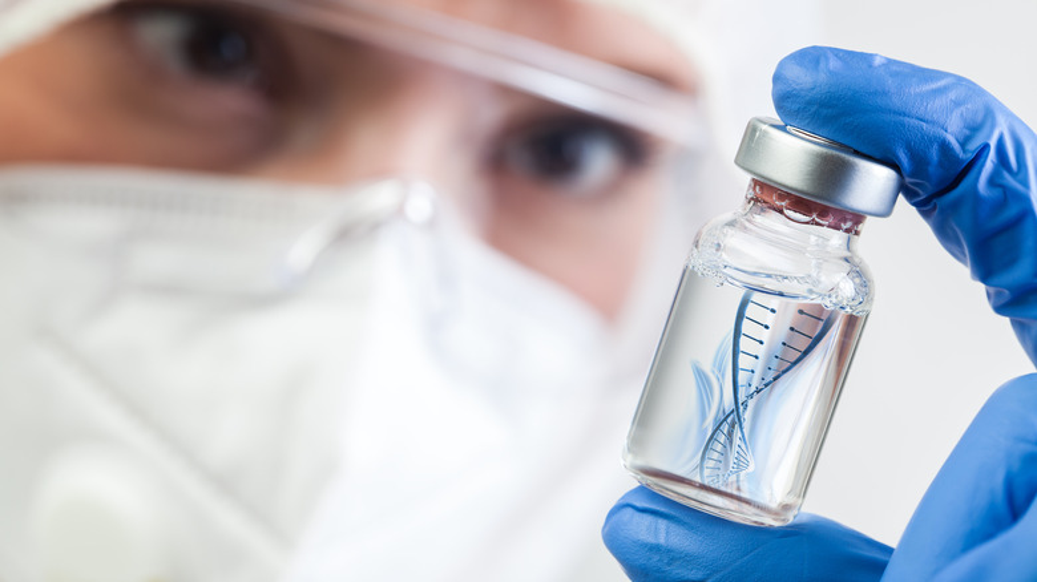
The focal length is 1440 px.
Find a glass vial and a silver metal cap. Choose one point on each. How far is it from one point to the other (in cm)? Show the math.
Glass vial: at (763, 330), depth ≈ 18.1 cm
Silver metal cap: at (818, 168), depth ≈ 17.1 cm
Difference across the image ≈ 2.0 cm
Depth difference = 18.1 - 17.1 = 1.0 cm
Straight-line distance = sqrt(difference across the image^2 + depth difference^2) = sqrt(2.0^2 + 1.0^2) = 2.2 cm
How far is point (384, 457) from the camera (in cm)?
25.2
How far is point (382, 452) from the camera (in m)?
0.252
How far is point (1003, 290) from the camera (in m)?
0.192
